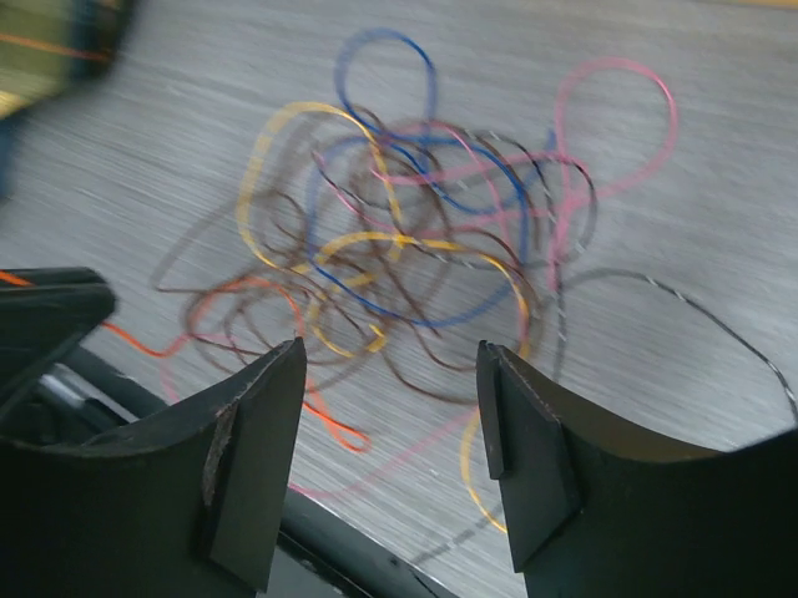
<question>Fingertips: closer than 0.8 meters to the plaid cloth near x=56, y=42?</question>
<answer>Yes.</answer>
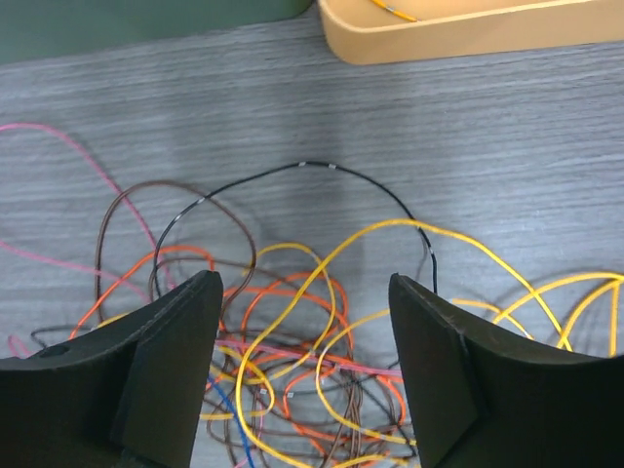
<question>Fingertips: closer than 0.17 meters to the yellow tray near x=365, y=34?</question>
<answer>Yes.</answer>
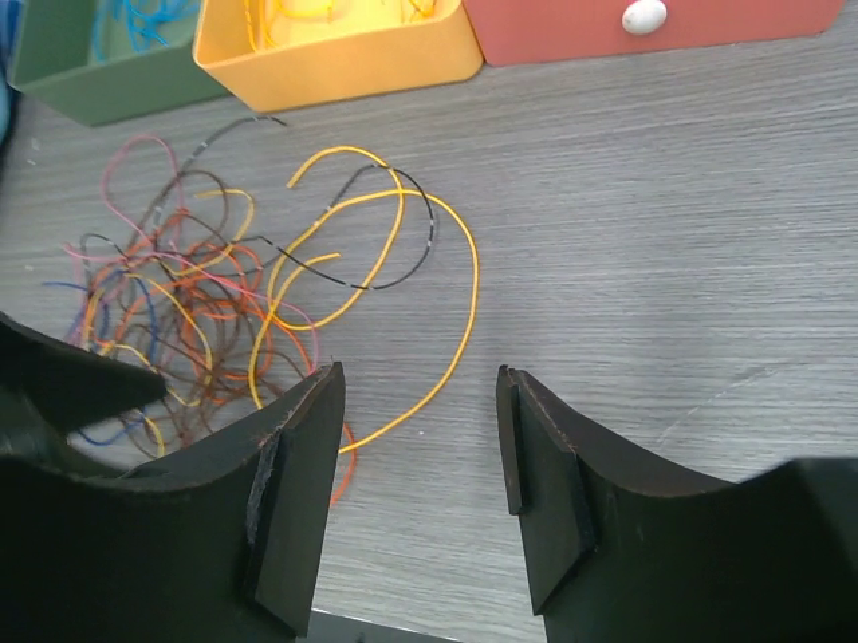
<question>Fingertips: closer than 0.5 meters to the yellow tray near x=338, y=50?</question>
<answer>Yes.</answer>
